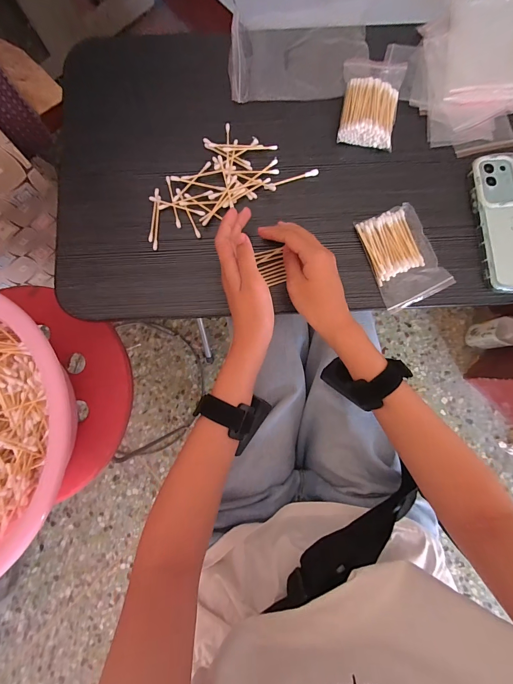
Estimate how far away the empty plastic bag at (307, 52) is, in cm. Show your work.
Edges: (231, 42), (369, 57)
Physical span ≈ 18.0 cm
Apparent span = sqrt((369 - 231)^2 + (57 - 42)^2) = 139 px
Focal length ≈ 310 px
Distance from the camera = focal length * physical span / apparent span = 310 * 18.0 / 139 = 40.1 cm
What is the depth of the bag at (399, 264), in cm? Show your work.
Edges: (384, 212), (421, 300)
Physical span ≈ 11.5 cm
Apparent span = sqrt((421 - 384)^2 + (300 - 212)^2) = 95 px
Distance from the camera = focal length * physical span / apparent span = 310 * 11.5 / 95 = 37.5 cm
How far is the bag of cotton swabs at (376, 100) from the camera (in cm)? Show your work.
Edges: (375, 61), (361, 147)
Physical span ≈ 10.8 cm
Apparent span = sqrt((375 - 361)^2 + (147 - 61)^2) = 87 px
Distance from the camera = focal length * physical span / apparent span = 310 * 10.8 / 87 = 38.5 cm
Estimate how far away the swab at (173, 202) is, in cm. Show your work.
Edges: (168, 176), (179, 228)
Physical span ≈ 6.7 cm
Apparent span = sqrt((179 - 168)^2 + (228 - 176)^2) = 53 px
Distance from the camera = focal length * physical span / apparent span = 310 * 6.7 / 53 = 39.2 cm
